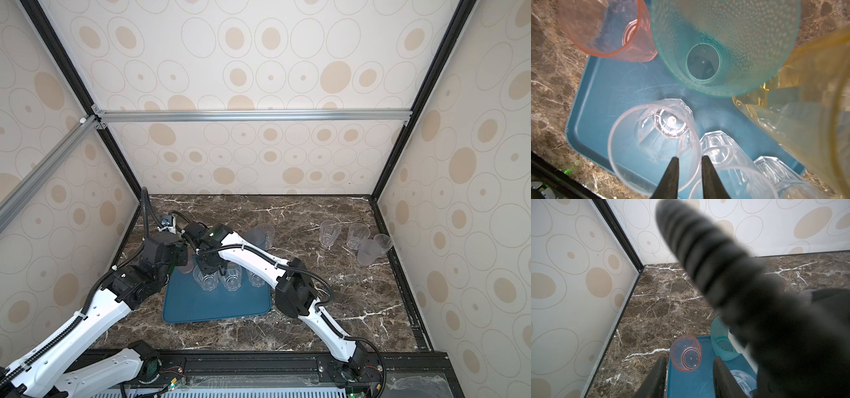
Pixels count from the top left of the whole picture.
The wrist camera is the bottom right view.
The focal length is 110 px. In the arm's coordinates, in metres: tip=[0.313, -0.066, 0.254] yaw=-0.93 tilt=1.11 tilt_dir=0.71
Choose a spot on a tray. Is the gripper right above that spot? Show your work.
Tray: at (686, 385)
Spot straight below the gripper: (700, 379)
Offset right in the picture: about -0.037 m
Offset up in the picture: about -0.010 m
Picture right, in the arm's axes = (cos(yaw), sin(yaw)) = (cos(-0.93), sin(-0.93)) = (0.598, -0.802)
Picture up, in the arm's axes = (-sin(yaw), cos(yaw)) = (0.802, 0.598)
Move = offset right * picture right + offset up * picture up = -0.037 * (0.598, -0.802) + (-0.010) * (0.802, 0.598) = (-0.030, 0.024) m
Target = tip + move = (0.313, -0.066) + (-0.030, 0.024) = (0.283, -0.042) m
Length of the move = sqrt((-0.030)^2 + 0.024^2) = 0.038 m
Lined up (within 0.02 m)? 0.038 >= 0.02, so no
